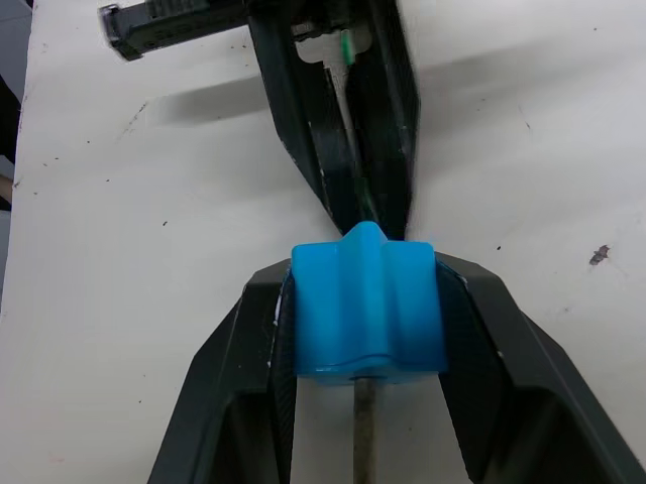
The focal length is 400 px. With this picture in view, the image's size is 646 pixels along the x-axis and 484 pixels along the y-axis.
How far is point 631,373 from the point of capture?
0.09 metres

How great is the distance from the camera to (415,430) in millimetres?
85

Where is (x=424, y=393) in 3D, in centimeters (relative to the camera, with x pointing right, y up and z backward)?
(2.3, -3.5, -8.9)

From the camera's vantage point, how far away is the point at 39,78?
155 millimetres

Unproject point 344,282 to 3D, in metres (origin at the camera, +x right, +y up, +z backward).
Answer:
(0.004, -0.009, -0.080)

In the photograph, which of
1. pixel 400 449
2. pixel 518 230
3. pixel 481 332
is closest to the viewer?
pixel 481 332

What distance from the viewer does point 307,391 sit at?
3.64 inches

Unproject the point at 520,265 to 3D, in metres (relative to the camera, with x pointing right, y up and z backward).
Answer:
(0.052, -0.007, -0.104)

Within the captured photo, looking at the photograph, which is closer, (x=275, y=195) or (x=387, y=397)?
(x=387, y=397)

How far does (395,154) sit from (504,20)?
9.2 cm

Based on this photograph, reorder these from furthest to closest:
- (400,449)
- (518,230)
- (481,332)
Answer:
(518,230), (400,449), (481,332)

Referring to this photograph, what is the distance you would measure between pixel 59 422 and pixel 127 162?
0.08 meters

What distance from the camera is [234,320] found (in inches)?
2.72

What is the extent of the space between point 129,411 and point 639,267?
0.440ft

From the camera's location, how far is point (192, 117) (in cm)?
13.8

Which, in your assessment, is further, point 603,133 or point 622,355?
point 603,133

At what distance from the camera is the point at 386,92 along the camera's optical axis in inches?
3.87

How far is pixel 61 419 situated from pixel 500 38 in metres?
0.18

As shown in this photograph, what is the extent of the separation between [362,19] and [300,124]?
35mm

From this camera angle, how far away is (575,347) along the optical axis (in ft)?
0.31

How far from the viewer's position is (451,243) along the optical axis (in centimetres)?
10.8

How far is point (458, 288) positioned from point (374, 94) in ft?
0.18

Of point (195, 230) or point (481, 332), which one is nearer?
point (481, 332)
